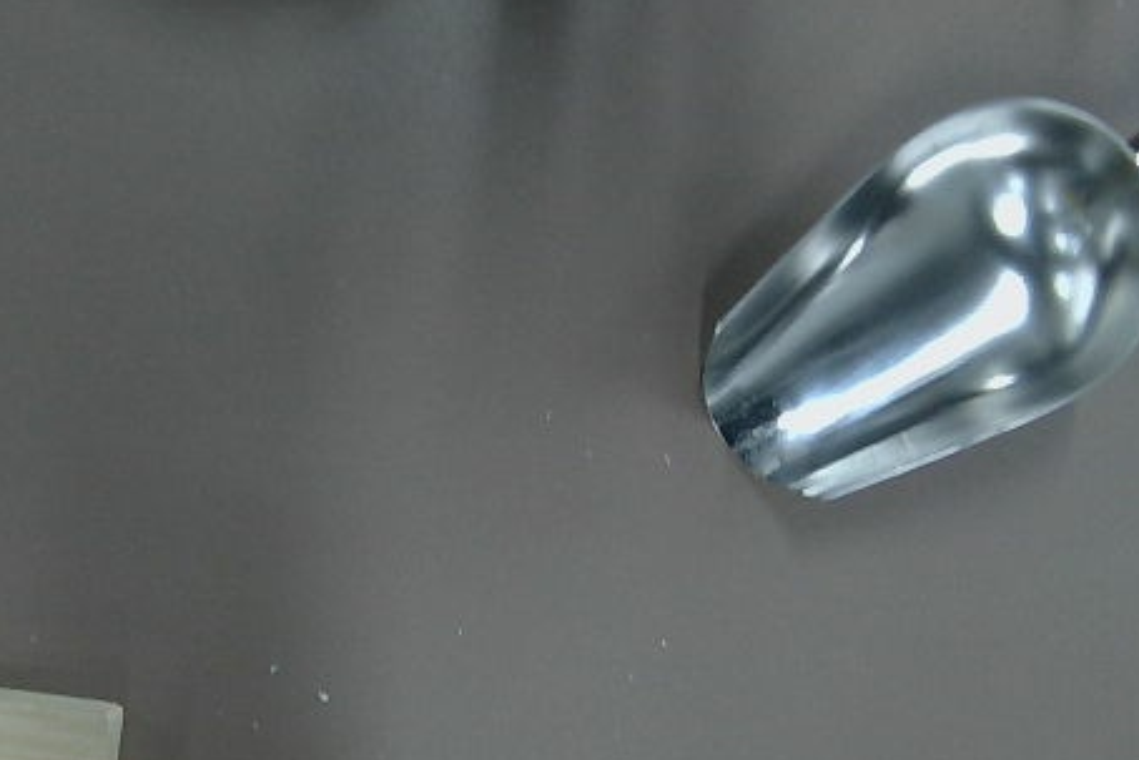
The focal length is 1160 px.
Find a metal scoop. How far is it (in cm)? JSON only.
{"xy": [982, 277], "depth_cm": 37.8}
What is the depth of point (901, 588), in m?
0.407
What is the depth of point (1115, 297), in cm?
37.3
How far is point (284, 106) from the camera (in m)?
0.393
